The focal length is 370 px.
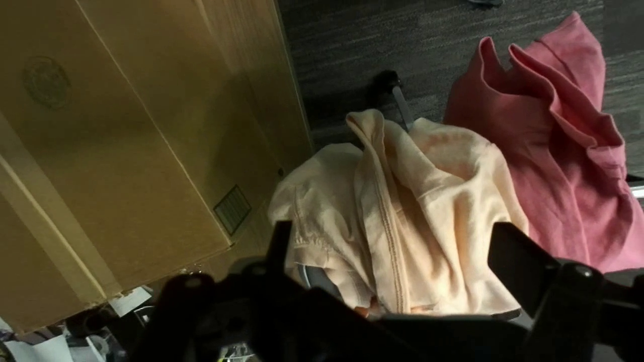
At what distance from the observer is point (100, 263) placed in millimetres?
427

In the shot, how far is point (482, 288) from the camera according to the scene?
0.905ft

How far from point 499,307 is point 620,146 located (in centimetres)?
15.1

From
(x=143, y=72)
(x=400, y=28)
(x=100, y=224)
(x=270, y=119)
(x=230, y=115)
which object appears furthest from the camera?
(x=400, y=28)

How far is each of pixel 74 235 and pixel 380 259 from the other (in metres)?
0.359

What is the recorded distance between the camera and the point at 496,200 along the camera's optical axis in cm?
24.6

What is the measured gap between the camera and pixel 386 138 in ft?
1.073

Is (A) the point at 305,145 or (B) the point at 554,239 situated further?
(A) the point at 305,145

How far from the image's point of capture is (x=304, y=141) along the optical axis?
24.67 inches

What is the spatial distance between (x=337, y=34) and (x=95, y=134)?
102.1 cm

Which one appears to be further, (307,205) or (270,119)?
(270,119)

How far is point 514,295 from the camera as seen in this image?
14.0 cm

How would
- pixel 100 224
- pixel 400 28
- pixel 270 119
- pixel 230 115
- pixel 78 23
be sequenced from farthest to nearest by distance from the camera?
pixel 400 28, pixel 270 119, pixel 230 115, pixel 100 224, pixel 78 23

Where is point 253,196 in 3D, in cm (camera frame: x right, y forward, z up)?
(-9.4, 49.4, -1.8)

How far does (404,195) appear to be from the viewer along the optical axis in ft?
0.894

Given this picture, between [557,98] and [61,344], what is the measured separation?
1.038m

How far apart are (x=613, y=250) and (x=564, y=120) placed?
0.296ft

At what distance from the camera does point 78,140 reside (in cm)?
37.4

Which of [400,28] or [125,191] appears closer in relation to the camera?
[125,191]

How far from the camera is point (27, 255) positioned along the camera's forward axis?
43.9cm

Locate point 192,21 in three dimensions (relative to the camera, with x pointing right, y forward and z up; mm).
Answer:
(-191, 539, 237)

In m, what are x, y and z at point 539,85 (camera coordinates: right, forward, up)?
(0.148, 0.254, 0.067)

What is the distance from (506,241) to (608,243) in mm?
147
